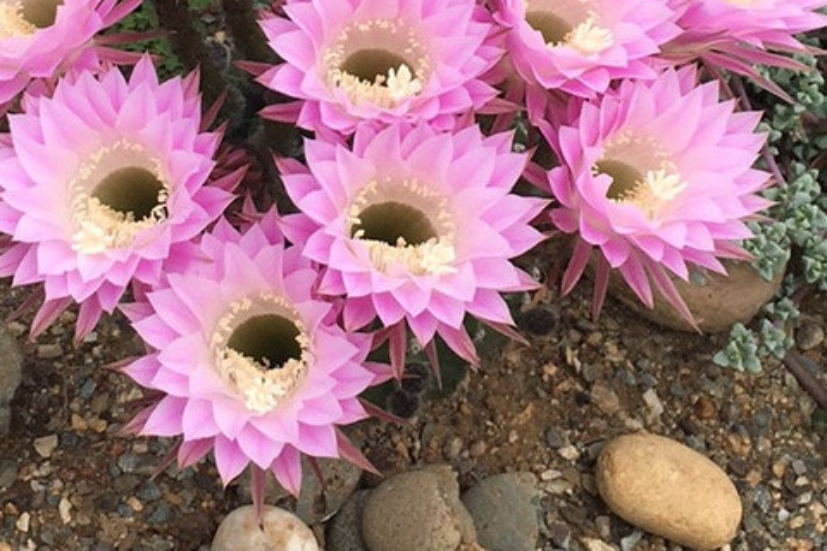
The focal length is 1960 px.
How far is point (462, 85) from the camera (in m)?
0.689
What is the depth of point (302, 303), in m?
0.698
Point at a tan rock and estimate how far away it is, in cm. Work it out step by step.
Pixel: (708, 298)
Endpoints: (621, 302), (779, 288)
Apparent size = √((779 - 621)² + (302 - 288)²) = 159 px
True size ≈ 7.9 cm
Distance = focal length × true size / apparent size = 1960 × 7.9 / 159 = 97.4 cm
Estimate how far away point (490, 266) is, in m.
0.685
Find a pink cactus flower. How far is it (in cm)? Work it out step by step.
Pixel: (102, 190)
Endpoints: (23, 283), (188, 80)
Apparent size = √((188 - 23)² + (283 - 80)²) = 262 px
True size ≈ 9.3 cm
Distance = focal length × true size / apparent size = 1960 × 9.3 / 262 = 69.6 cm
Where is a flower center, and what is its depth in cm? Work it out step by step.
Pixel: (261, 352)
Endpoints: (257, 297), (266, 412)
Apparent size = √((266 - 257)² + (412 - 297)²) = 115 px
True size ≈ 4.2 cm
Distance = focal length × true size / apparent size = 1960 × 4.2 / 115 = 71.6 cm
